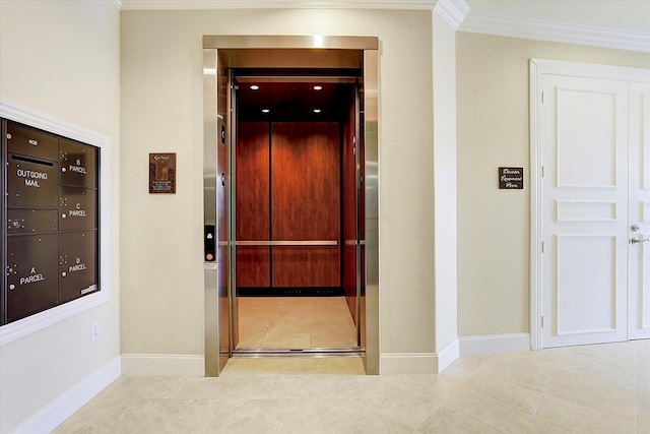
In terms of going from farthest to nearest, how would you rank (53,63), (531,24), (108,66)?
(531,24), (108,66), (53,63)

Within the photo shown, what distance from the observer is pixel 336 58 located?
2.51 meters

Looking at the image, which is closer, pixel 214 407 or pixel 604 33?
pixel 214 407

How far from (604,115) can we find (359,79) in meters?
2.25

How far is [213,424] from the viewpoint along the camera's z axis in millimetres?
1866

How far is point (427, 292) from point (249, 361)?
1.51 m

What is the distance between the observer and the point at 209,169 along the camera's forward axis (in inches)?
94.9

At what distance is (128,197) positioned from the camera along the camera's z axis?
2.42 metres

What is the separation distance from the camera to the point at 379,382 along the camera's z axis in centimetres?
231

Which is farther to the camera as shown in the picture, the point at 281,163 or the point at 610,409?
the point at 281,163

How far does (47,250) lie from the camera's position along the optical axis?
179cm

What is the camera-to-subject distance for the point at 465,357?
8.90 ft

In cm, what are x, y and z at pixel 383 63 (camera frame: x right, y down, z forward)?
(43, -113, 242)

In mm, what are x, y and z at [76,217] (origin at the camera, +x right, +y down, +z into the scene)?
(-1512, 0, 2008)

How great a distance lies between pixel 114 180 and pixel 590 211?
391 cm

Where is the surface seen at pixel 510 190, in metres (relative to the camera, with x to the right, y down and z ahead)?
(1.57, -0.22, 2.79)

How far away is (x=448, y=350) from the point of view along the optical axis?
8.45 feet

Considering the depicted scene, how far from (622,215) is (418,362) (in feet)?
7.70

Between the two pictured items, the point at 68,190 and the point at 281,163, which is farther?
the point at 281,163

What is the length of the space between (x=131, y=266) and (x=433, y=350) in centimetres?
231

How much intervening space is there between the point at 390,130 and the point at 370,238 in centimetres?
80

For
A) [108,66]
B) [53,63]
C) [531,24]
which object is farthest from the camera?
[531,24]

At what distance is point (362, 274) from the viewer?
9.44 ft
